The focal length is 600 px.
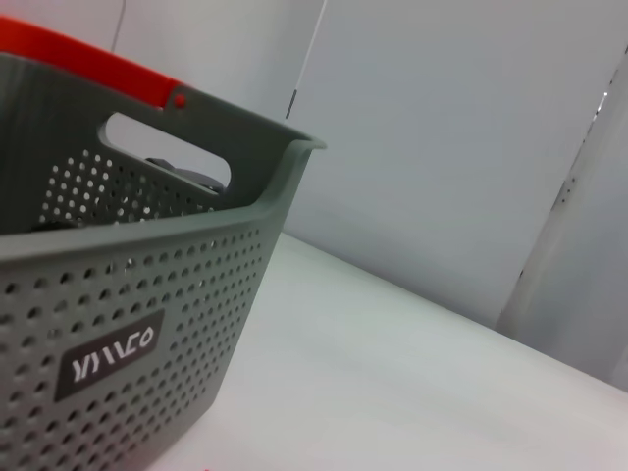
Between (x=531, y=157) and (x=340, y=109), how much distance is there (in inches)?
10.64

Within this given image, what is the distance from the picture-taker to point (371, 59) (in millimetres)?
845

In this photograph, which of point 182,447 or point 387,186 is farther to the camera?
point 387,186

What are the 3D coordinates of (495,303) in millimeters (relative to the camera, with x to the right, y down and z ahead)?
(265, 91, 850)

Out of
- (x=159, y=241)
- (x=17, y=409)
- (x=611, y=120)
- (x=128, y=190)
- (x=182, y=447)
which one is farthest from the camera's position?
(x=611, y=120)

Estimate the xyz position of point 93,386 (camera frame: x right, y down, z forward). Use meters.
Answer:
(-0.083, 0.057, 0.233)

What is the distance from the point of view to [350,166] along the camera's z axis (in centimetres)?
87.6

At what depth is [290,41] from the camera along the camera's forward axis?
809 millimetres

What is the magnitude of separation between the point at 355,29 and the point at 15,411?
0.754 meters

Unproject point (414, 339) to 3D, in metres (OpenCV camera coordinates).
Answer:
(0.120, 0.112, 0.670)

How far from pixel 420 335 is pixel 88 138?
0.424 metres

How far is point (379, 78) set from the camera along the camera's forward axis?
84.6 centimetres

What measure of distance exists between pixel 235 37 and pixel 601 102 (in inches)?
18.59

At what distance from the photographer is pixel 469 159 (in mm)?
829

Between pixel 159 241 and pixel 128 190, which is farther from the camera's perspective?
pixel 128 190

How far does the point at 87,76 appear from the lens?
17.23 inches

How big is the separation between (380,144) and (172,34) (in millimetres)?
366

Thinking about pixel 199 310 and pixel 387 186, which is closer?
pixel 199 310

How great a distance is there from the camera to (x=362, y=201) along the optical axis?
2.886ft

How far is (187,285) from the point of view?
0.271 meters

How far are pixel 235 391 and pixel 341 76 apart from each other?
553 millimetres

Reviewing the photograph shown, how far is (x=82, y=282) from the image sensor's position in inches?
7.85

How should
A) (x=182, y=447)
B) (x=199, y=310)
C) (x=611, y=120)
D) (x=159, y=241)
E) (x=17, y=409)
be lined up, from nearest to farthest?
(x=17, y=409)
(x=159, y=241)
(x=199, y=310)
(x=182, y=447)
(x=611, y=120)
